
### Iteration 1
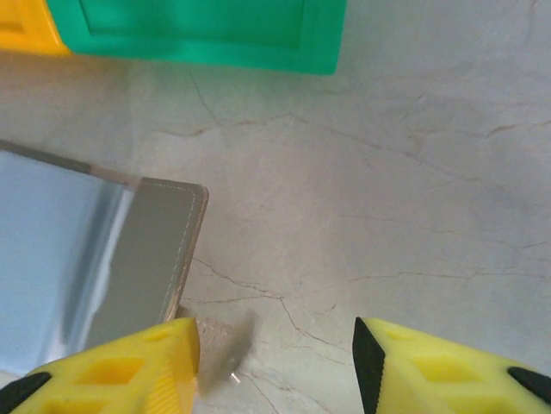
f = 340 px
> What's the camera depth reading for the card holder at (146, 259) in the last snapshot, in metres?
~0.154 m.
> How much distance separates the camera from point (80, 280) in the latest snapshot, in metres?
~0.155 m.

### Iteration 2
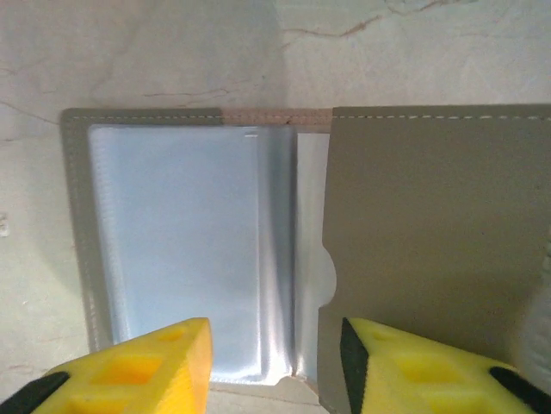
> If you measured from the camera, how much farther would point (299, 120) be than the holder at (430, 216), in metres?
~0.033 m.
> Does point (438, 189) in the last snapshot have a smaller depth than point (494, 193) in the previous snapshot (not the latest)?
Yep.
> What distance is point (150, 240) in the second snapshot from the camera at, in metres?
~0.124 m.

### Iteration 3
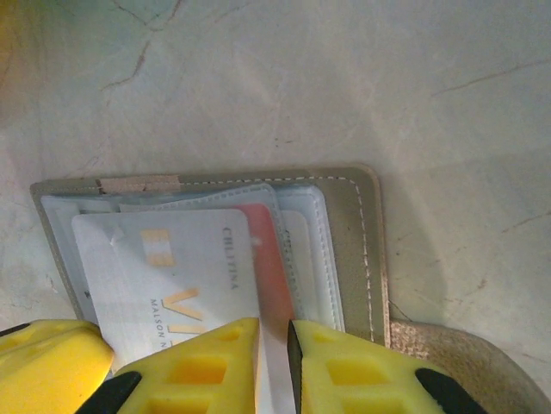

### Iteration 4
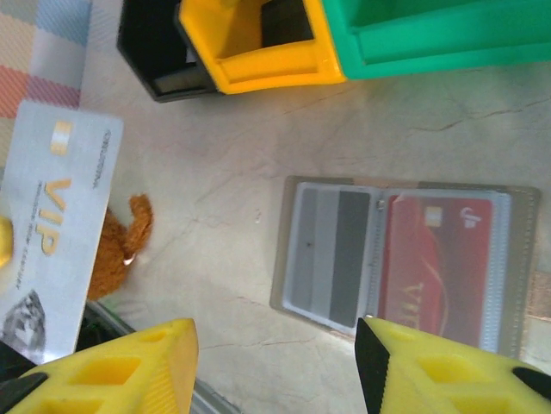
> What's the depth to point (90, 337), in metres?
~0.443 m.
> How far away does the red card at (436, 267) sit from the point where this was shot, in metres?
~0.184 m.
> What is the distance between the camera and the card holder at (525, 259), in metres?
~0.162 m.
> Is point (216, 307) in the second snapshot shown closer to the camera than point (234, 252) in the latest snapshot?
Yep.
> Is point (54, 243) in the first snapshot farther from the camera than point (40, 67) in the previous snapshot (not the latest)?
Yep.
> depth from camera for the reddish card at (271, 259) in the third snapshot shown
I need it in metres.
~0.086 m.
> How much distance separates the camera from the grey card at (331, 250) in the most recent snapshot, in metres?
~0.228 m.
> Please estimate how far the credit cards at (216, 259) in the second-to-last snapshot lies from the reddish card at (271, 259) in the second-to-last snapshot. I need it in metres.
~0.015 m.
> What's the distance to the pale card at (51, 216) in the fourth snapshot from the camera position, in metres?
~0.113 m.
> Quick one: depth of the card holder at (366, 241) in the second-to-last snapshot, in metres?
~0.080 m.
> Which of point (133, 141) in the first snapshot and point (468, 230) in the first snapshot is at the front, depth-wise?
Point (468, 230) in the first snapshot.
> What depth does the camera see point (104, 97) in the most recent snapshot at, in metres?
~0.550 m.
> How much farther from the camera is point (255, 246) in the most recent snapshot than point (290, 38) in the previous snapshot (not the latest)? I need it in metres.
0.217 m.
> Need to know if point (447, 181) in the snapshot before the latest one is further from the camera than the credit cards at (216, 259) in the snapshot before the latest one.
Nope.
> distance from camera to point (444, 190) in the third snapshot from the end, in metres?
~0.078 m.
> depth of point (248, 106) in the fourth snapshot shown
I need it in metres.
~0.310 m.
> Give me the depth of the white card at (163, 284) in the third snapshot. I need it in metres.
~0.098 m.
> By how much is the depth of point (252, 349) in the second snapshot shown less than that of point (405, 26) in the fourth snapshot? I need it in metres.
0.038 m.
